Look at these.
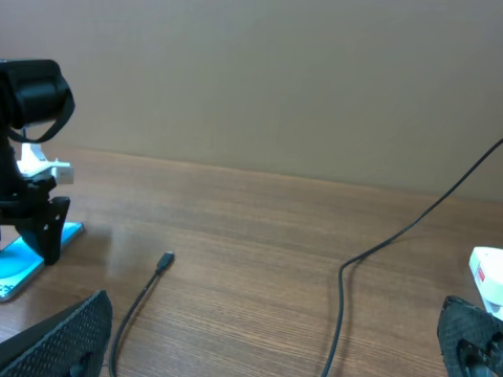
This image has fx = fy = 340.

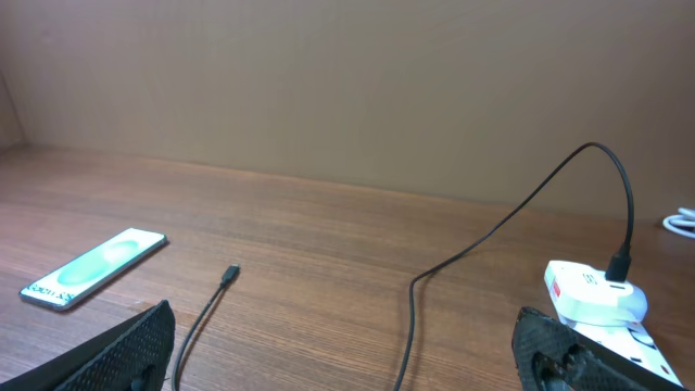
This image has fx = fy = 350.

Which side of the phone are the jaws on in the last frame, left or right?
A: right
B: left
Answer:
A
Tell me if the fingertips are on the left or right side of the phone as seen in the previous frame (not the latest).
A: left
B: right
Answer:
B
